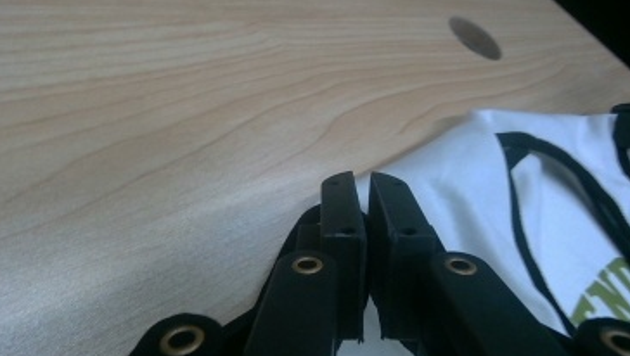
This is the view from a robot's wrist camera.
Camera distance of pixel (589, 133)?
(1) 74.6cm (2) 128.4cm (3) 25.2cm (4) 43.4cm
3
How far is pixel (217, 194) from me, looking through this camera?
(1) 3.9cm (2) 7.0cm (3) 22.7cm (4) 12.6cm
4
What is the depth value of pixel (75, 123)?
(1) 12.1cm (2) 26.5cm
1
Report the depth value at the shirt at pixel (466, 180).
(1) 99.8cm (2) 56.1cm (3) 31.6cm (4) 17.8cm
4
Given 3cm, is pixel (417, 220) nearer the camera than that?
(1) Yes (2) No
2
